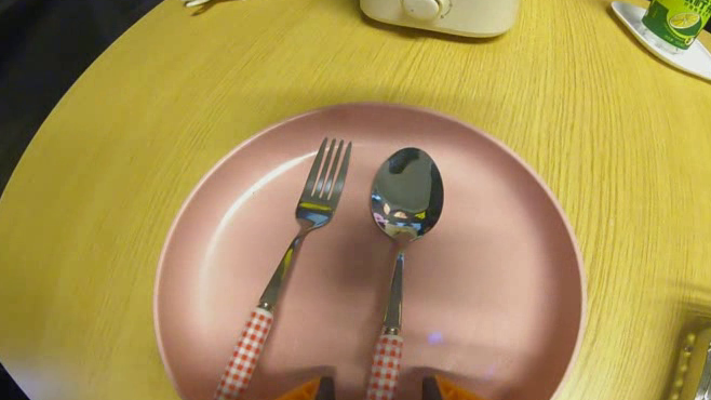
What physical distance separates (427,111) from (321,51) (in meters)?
0.139

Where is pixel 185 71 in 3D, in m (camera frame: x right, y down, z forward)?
(-0.164, -0.147, 0.294)

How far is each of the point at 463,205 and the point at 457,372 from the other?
0.097 m

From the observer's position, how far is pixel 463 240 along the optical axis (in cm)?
17.2

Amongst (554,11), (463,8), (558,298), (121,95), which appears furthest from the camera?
(121,95)

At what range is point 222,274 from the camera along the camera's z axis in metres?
0.179

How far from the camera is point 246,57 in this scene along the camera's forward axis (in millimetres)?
284

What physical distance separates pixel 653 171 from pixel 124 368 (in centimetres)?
38.4

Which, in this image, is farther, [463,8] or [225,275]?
[463,8]

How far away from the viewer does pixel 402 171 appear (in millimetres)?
182

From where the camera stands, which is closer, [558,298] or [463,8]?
[558,298]

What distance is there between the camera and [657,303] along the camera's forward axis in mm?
139

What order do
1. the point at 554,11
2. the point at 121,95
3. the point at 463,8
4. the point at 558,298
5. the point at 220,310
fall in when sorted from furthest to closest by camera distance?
the point at 121,95, the point at 554,11, the point at 463,8, the point at 220,310, the point at 558,298

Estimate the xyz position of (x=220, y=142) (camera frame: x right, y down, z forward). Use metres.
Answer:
(-0.095, -0.049, 0.237)

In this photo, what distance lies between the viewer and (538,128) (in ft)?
0.666

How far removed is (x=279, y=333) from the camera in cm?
16.3

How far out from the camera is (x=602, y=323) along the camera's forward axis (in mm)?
143

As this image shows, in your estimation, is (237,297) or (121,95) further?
(121,95)

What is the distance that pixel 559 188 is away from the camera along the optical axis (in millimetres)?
182

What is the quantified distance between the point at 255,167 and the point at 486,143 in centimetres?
12.5

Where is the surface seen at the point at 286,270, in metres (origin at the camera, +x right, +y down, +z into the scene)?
(-0.035, 0.040, 0.171)

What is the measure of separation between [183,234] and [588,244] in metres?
0.220

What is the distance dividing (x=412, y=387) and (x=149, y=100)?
34.0 centimetres
